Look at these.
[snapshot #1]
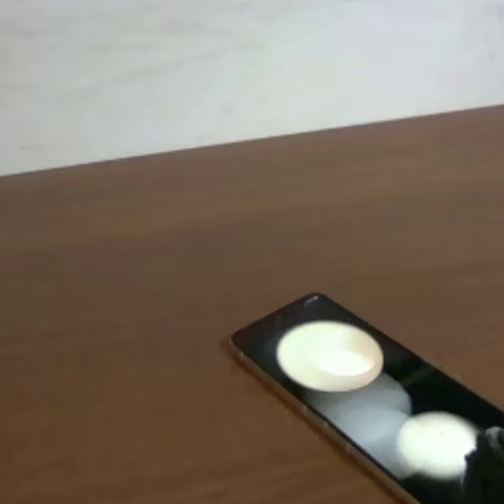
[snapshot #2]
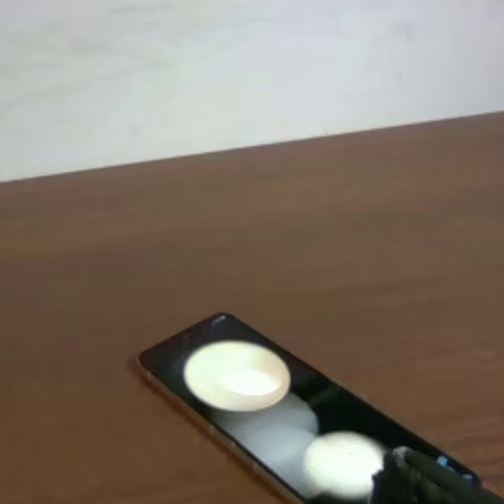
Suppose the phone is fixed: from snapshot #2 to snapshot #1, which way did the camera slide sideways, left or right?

left

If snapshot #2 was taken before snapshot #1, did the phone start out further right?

no

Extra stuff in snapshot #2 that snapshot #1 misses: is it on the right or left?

right

